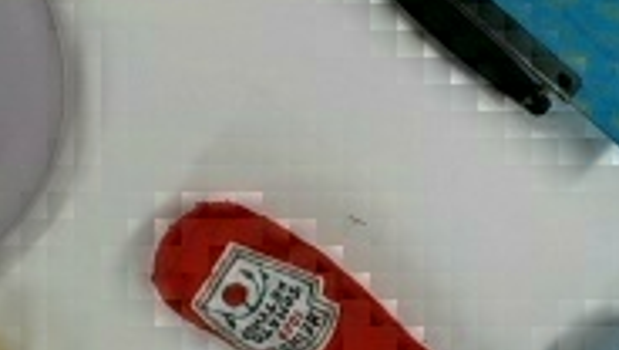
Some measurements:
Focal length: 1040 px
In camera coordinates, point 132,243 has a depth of 0.508 meters.
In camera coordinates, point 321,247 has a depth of 0.514 meters.
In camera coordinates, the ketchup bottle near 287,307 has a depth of 0.484 meters.
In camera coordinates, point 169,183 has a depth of 0.510 meters.
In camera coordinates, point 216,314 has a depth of 0.484 meters.
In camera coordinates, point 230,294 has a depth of 0.483 meters.
